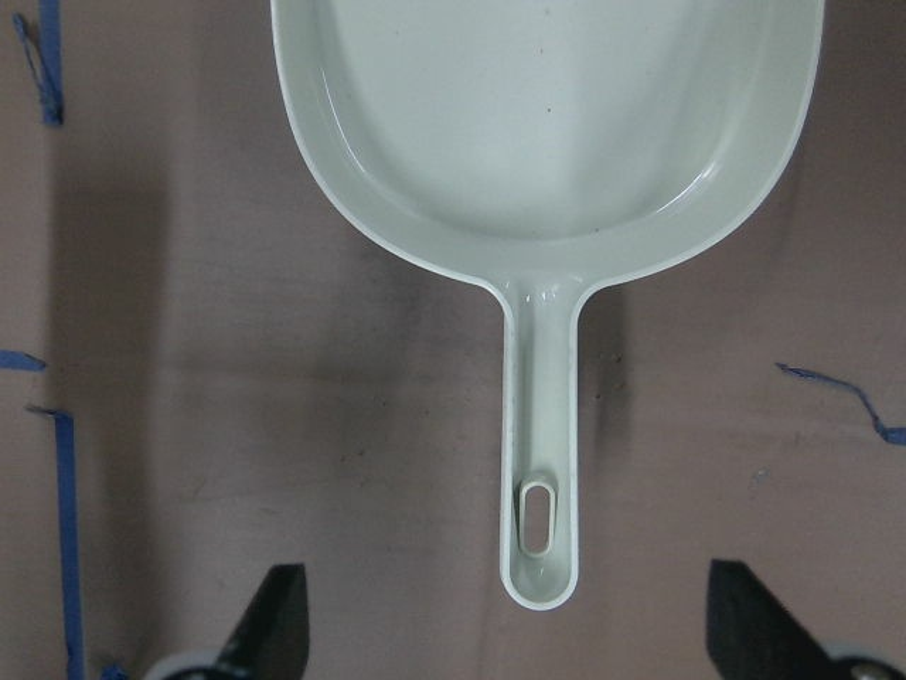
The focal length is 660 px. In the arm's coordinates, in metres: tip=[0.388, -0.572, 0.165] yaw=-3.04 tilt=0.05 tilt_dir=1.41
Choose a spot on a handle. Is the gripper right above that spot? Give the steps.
Handle: pixel (540, 469)
Going straight down, the gripper lands at: (484, 396)
Gap right in the image: about 0.020 m
Gap up in the image: about -0.011 m
Image right, in the arm's axes = (cos(yaw), sin(yaw)) = (cos(-3.04), sin(-3.04)) = (-0.995, -0.101)
Image up, in the arm's axes = (-sin(yaw), cos(yaw)) = (0.101, -0.995)
Move = gap right * image right + gap up * image up = 0.020 * (-0.995, -0.101) + (-0.011) * (0.101, -0.995) = (-0.021, 0.009) m
New position = tip + move = (0.388, -0.572) + (-0.021, 0.009) = (0.367, -0.563) m
Distance to move = sqrt((-0.021)^2 + 0.009^2) = 0.023 m
Lined up (within 0.02 m)? 0.023 >= 0.02, so no
